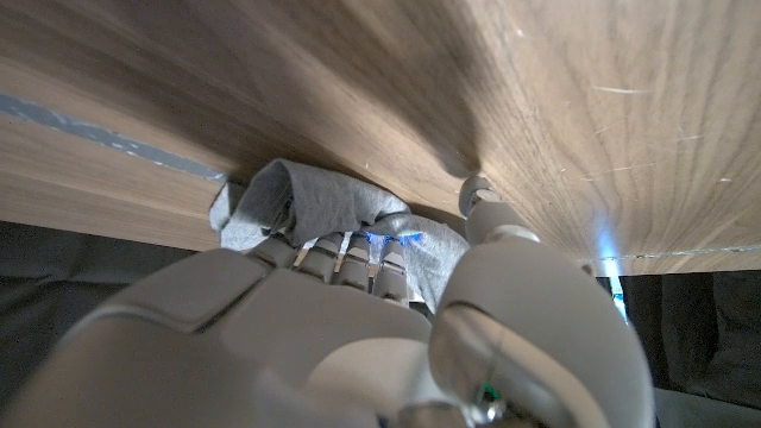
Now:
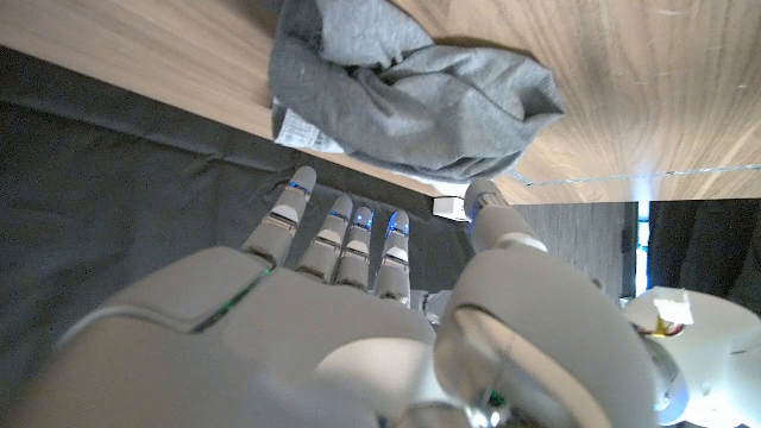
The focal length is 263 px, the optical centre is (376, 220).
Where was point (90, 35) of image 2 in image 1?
out of view
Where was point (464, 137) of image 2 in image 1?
hidden
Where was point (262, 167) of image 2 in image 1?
hidden
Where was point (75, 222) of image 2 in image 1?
out of view
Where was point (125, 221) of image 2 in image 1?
out of view
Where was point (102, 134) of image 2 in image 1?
out of view
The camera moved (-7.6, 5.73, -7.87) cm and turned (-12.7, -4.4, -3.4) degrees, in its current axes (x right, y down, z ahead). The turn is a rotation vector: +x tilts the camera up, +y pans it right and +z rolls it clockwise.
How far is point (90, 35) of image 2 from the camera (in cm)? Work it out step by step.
In image 1: out of view, so can't triangulate
Estimated depth ≈ 22.0 cm
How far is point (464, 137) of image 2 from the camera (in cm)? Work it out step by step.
In image 1: hidden, so can't triangulate
Estimated depth ≈ 20.4 cm
